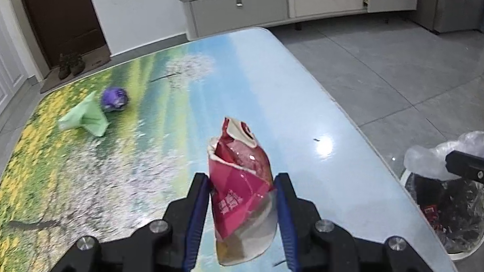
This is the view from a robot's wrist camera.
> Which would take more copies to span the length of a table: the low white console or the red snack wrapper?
The red snack wrapper.
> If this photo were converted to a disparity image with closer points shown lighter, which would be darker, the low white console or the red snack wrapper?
The low white console.
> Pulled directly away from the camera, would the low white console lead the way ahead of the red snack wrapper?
Yes.
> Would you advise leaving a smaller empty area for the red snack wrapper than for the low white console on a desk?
Yes.
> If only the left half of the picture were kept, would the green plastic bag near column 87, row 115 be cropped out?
No.
